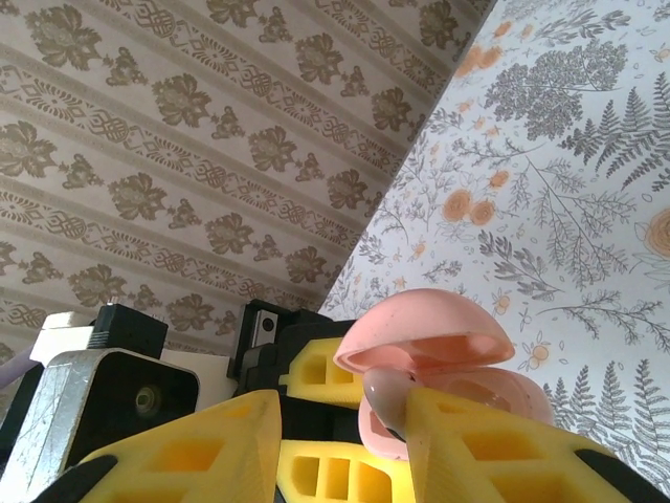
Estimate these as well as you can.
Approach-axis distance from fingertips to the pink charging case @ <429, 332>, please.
0.006 m.

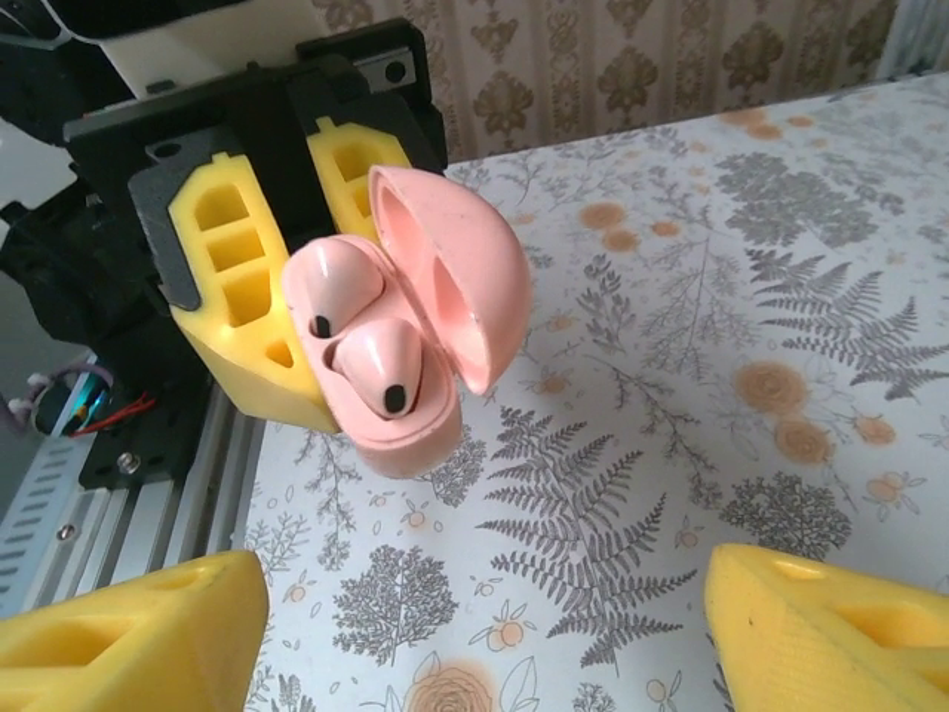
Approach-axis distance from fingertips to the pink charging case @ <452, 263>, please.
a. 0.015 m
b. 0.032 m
a.

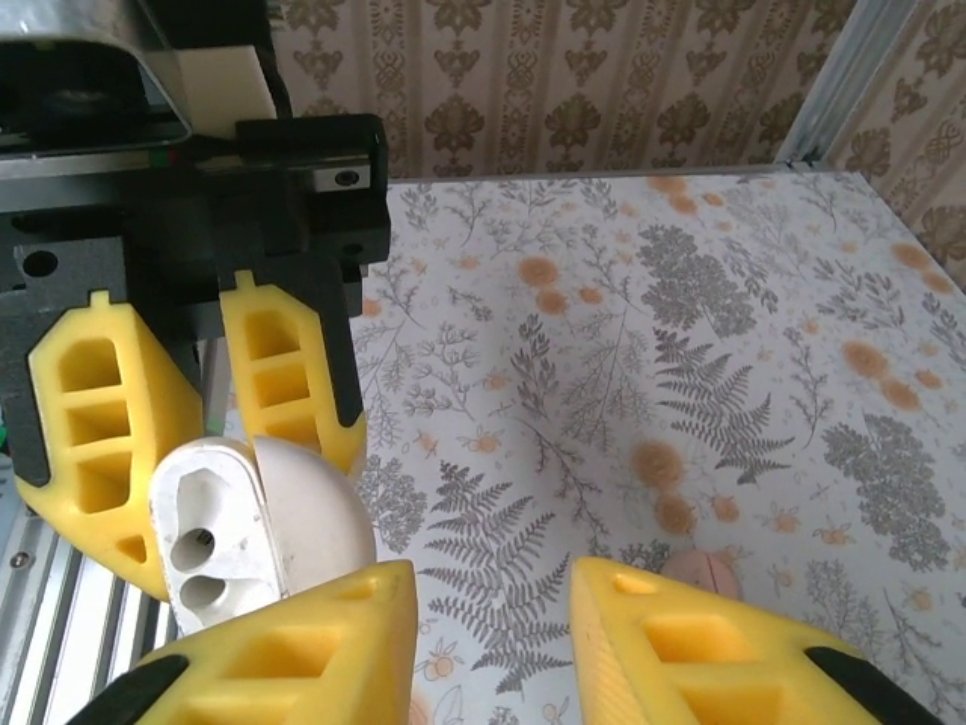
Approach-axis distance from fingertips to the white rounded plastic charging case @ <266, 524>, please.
0.016 m.

